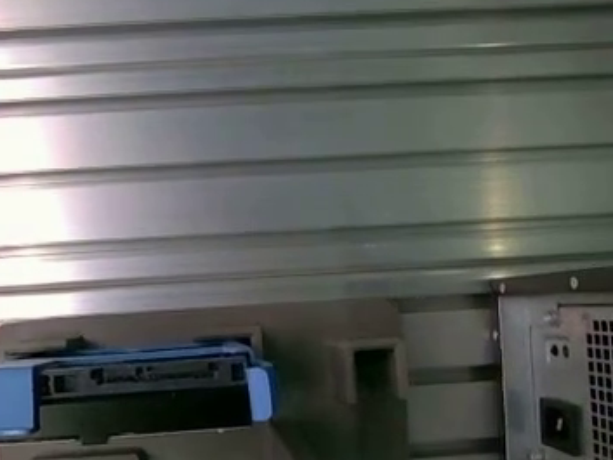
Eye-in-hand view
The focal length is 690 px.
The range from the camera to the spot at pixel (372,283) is 383 mm.
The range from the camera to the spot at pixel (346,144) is 390 mm.
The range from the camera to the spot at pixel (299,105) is 389 mm.
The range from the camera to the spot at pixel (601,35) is 421 mm.
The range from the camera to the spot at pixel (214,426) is 211 mm.
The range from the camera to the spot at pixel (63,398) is 205 mm.
